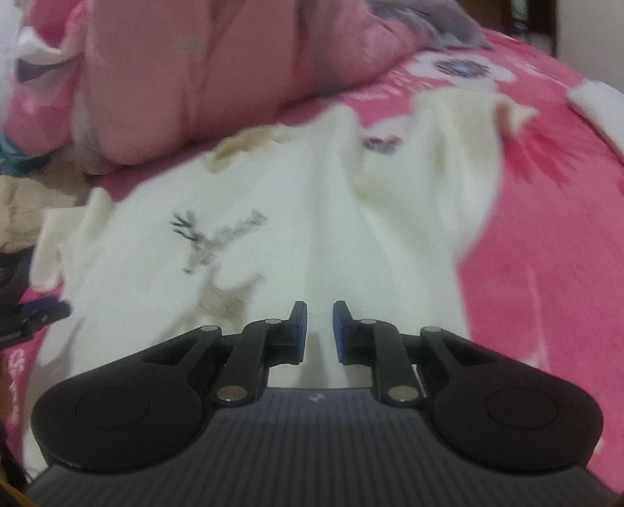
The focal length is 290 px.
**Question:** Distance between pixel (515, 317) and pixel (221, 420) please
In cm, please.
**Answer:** 19.1 cm

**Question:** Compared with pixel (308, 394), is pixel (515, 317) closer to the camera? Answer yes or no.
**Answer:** no

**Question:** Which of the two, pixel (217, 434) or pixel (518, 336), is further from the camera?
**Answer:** pixel (518, 336)

